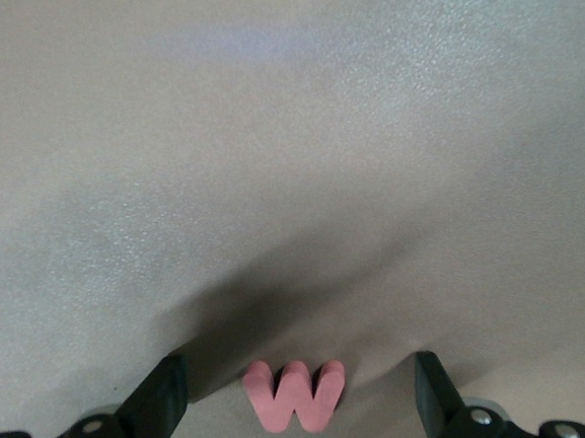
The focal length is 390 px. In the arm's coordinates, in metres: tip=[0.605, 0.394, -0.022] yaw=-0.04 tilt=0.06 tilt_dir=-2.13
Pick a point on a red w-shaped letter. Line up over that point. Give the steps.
Red w-shaped letter: at (294, 396)
Spot straight below the gripper: (300, 359)
Gap right in the image ≈ 0.000 m
Gap up in the image ≈ 0.001 m
Image right, in the arm's axes = (cos(yaw), sin(yaw)) = (cos(-0.04), sin(-0.04)) = (0.999, -0.040)
Image up, in the arm's axes = (-sin(yaw), cos(yaw)) = (0.040, 0.999)
Move = gap right · image right + gap up · image up = 0.000 · (0.999, -0.040) + 0.001 · (0.040, 0.999) = (0.000, 0.001) m
Goal = tip + move = (0.605, 0.394) + (0.000, 0.001) = (0.605, 0.395) m
Length of the move = √(0.000² + 0.001²) = 0.001 m
Lined up already (within 0.02 m)? 0.001 < 0.02, so yes
